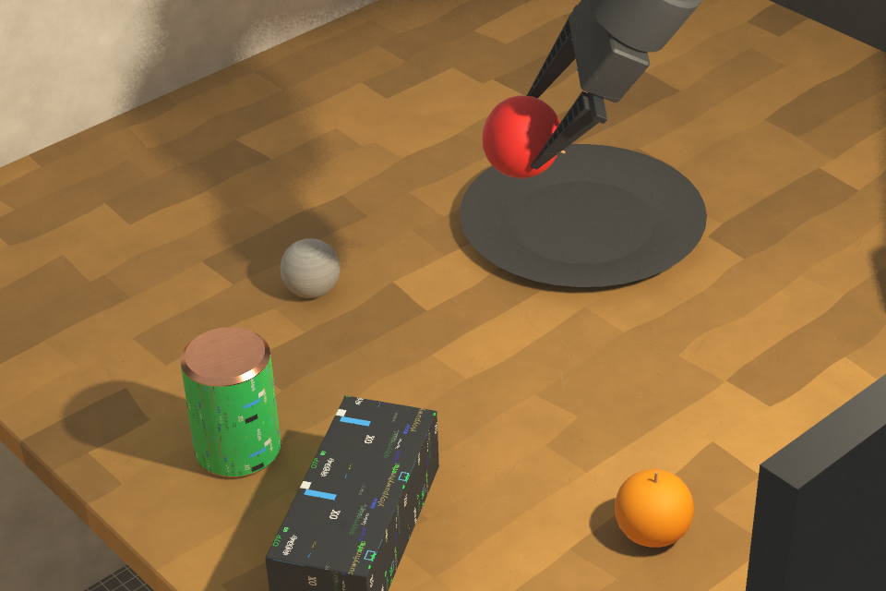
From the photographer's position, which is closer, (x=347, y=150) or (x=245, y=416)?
(x=245, y=416)

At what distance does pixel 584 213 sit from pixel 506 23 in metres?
0.402

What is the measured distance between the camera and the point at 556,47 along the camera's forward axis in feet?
4.617

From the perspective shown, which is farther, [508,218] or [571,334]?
[508,218]

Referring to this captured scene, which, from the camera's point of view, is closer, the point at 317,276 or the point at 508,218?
the point at 317,276

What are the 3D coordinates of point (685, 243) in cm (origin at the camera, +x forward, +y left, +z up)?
(170.5, -23.5, 5.1)

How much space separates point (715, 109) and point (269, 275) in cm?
54.4

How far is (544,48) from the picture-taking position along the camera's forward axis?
6.670 feet

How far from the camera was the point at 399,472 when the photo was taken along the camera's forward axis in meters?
1.393

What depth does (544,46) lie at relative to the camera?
2.036m

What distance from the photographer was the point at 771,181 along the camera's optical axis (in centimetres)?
180.8

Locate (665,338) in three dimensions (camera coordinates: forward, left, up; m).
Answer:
(1.614, -0.205, -0.039)

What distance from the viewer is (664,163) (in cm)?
181.1

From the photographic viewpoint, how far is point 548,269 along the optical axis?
168.3 centimetres

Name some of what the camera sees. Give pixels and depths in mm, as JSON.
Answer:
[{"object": "can", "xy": [231, 402], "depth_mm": 1429}, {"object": "box", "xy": [357, 500], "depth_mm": 1370}]

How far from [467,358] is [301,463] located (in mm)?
195

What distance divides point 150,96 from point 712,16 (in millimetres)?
664

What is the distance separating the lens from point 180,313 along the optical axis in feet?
5.459
